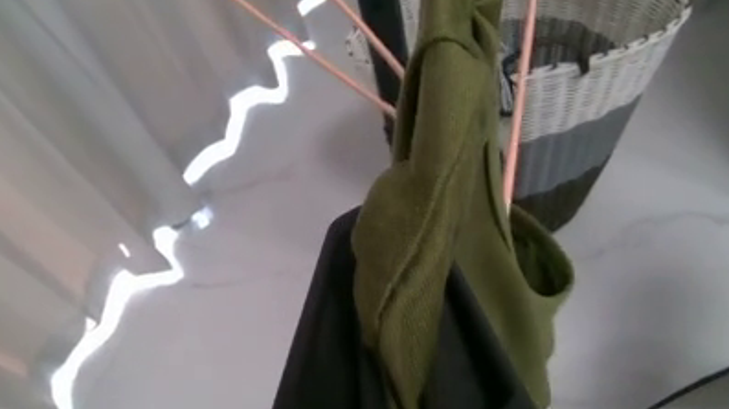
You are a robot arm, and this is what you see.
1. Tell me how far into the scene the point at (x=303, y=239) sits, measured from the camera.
The camera sees the point at (x=303, y=239) at a depth of 1361 mm.
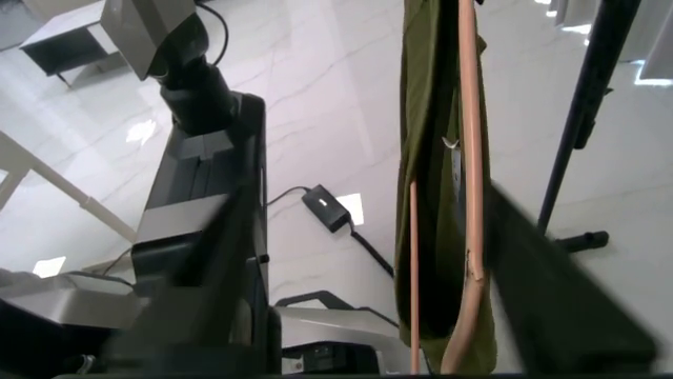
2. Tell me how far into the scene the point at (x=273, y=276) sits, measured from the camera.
The camera sees the point at (x=273, y=276) at a depth of 1200 mm.
